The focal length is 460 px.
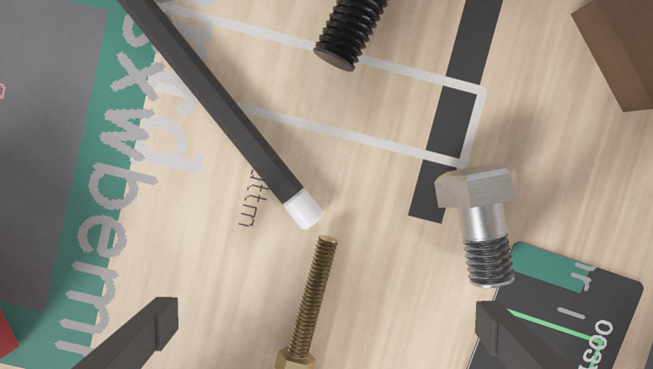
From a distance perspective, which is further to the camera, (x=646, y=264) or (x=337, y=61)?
(x=646, y=264)

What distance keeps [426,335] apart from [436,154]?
0.070 m

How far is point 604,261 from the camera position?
0.579 ft

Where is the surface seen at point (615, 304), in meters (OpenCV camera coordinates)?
(0.111, 0.046, 0.177)

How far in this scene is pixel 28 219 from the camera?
6.70 inches

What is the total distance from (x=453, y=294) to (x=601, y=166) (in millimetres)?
74

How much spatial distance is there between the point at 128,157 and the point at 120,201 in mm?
17

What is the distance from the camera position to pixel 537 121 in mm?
172

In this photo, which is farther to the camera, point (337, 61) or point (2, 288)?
point (2, 288)

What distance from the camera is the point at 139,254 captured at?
17.2cm

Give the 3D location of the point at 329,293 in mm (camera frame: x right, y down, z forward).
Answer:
(1, 41, 175)

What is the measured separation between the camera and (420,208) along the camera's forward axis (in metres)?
0.173

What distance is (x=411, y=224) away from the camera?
174mm

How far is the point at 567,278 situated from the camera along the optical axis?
0.577 ft

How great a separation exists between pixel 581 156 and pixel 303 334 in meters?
0.123

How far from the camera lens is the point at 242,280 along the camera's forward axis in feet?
0.570
